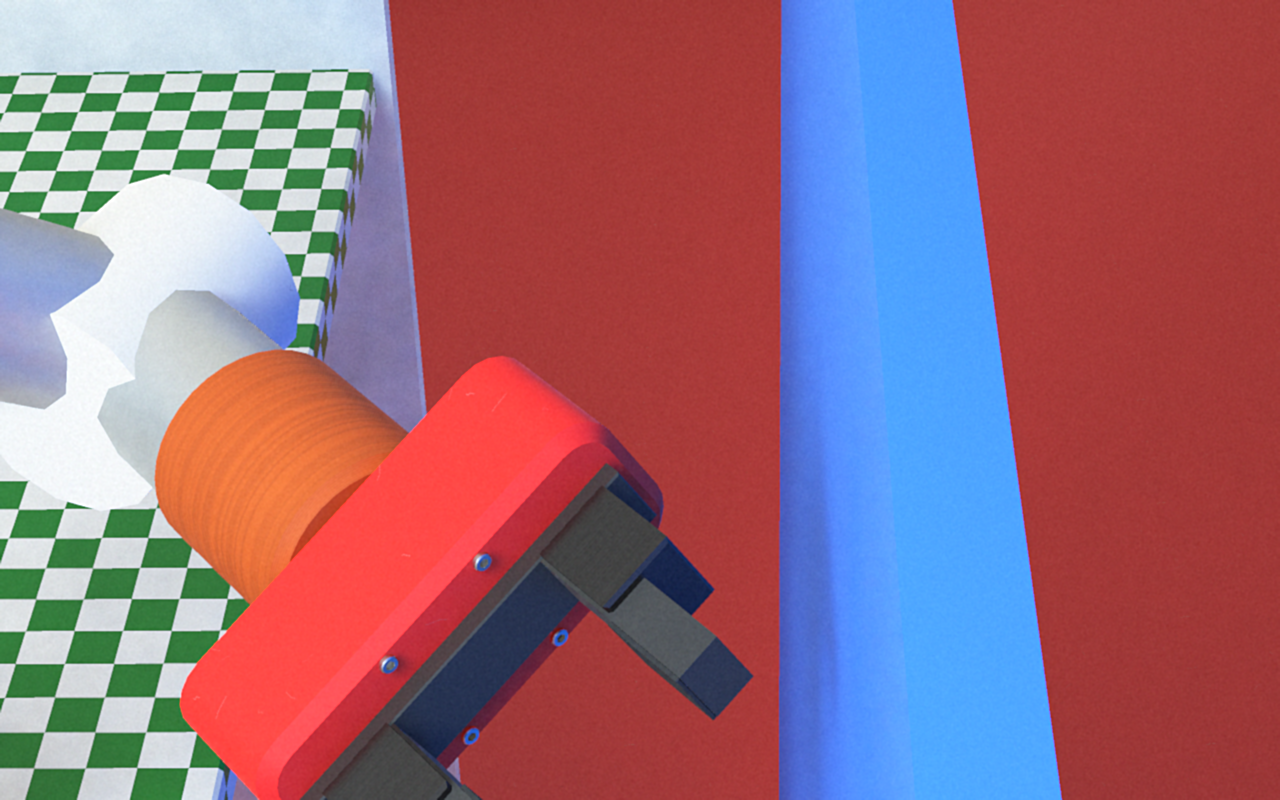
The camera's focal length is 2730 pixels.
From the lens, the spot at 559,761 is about seven feet away.
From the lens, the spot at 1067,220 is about nine feet away.
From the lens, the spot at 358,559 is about two feet away.
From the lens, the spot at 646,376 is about nine feet away.
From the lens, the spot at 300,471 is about two feet away.
